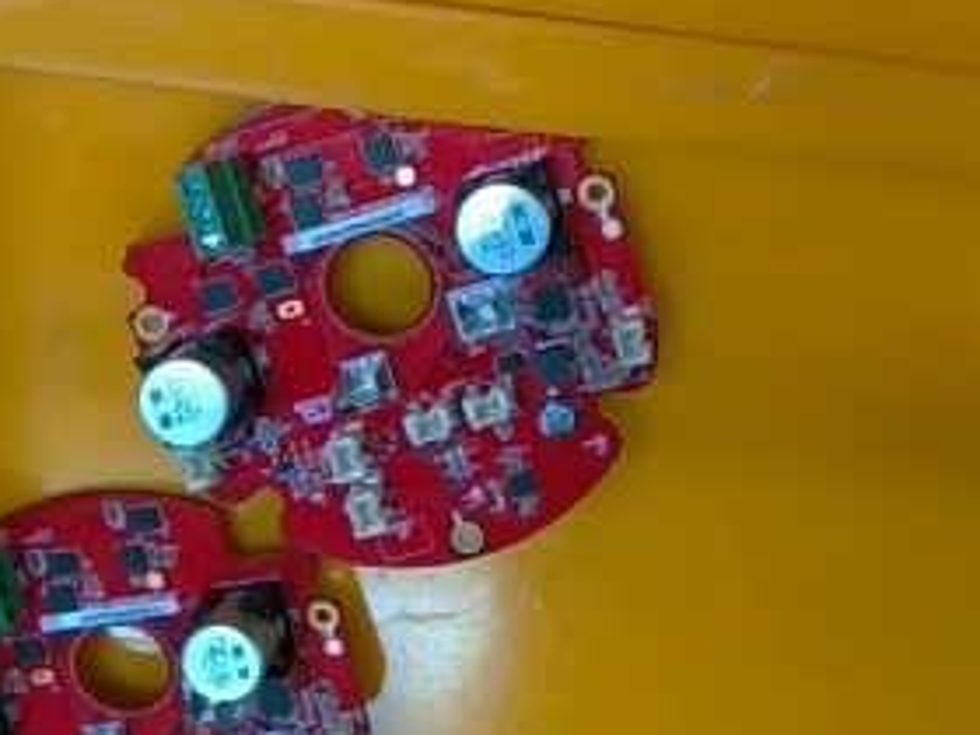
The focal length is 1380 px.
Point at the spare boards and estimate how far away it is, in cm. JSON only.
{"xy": [386, 327], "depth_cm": 25.3}
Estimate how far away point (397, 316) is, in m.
0.252
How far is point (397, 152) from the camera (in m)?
0.241
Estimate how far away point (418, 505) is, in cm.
25.4
